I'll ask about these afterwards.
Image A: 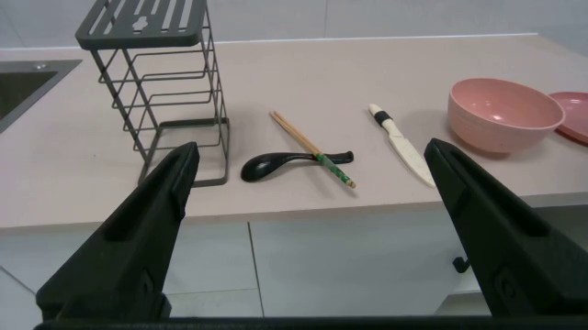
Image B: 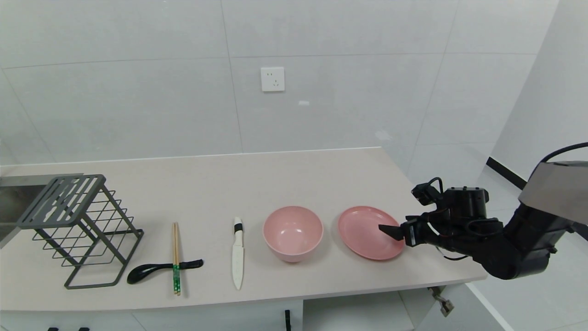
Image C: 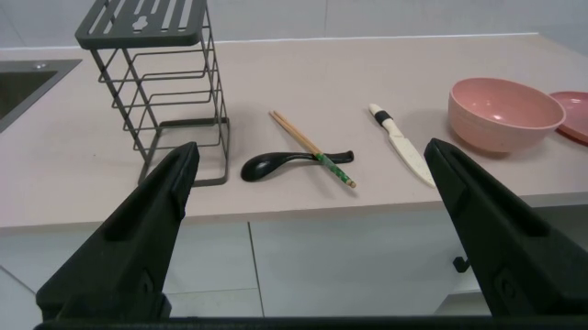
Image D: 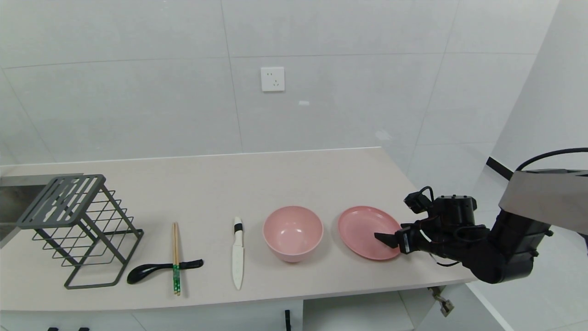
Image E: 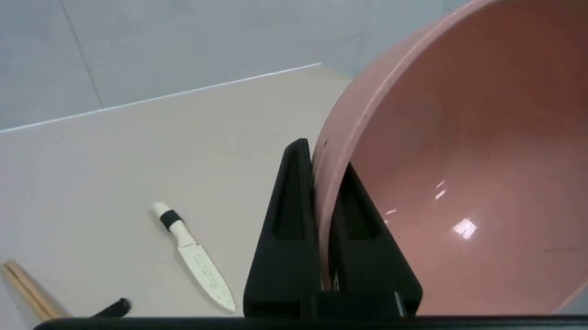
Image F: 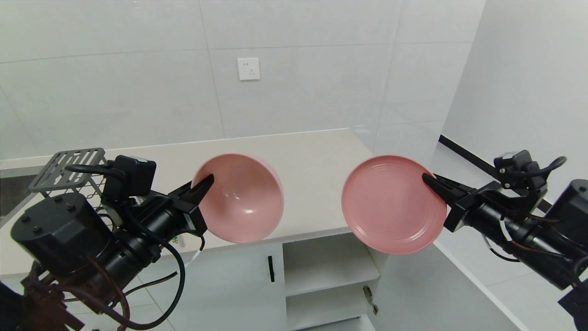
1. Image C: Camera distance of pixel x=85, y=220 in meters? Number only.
0.371
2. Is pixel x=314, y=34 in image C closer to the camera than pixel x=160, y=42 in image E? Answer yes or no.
no
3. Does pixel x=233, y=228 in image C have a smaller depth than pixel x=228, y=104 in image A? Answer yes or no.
yes
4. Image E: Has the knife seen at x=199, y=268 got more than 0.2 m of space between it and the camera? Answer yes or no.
yes
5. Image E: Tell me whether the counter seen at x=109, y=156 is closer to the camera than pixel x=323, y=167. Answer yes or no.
no
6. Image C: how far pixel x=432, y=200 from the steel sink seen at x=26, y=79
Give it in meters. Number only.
0.878
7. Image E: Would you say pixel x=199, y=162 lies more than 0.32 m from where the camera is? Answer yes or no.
yes
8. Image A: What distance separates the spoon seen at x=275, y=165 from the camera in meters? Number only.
0.411
